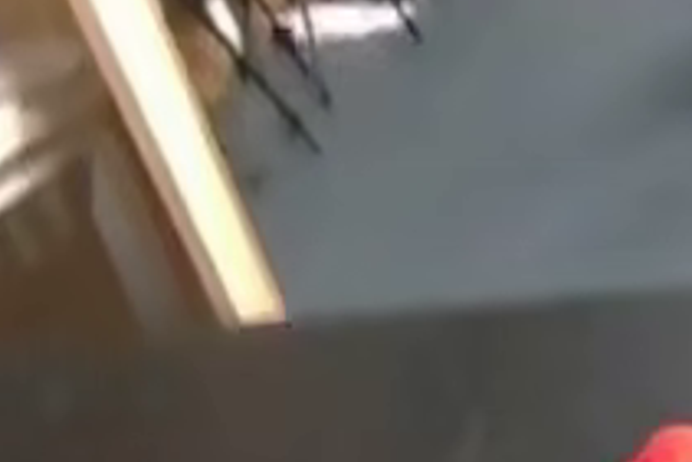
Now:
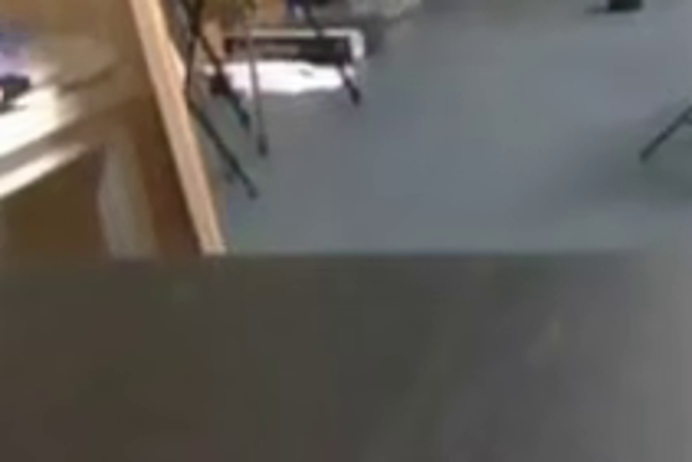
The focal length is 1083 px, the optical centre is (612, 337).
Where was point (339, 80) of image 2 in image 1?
[397, 18]
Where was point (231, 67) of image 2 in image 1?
[288, 17]
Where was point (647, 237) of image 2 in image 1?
out of view
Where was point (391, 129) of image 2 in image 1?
[453, 64]
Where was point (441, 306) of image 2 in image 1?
[341, 403]
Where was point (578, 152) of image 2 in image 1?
[647, 71]
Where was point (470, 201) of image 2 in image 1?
[536, 136]
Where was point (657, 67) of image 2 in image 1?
out of view
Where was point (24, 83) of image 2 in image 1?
out of view
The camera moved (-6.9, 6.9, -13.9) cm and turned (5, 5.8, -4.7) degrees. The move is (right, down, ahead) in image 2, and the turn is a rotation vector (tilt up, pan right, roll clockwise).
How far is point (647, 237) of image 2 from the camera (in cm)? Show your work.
In image 1: out of view, so can't triangulate
Estimated depth ≈ 278.2 cm
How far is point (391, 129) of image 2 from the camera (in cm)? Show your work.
In image 1: (453, 64)
Lens distortion: small
With the camera's turn undone = (453, 64) rotated by (-5, -5.8, 4.7) degrees = (362, 142)
Parallax in x = 362 − 391 = -29 px
Pixels from centre = 362 − 612 = -250 px
Depth = (focal length × move right − pixels from centre × move ahead) / parallax = (1083 × (-6.9) − (-250) × (-13.9)) / (-29) = (-7472.7 − 3475) / (-29) = -10947.7 / (-29) = 377.5 cm
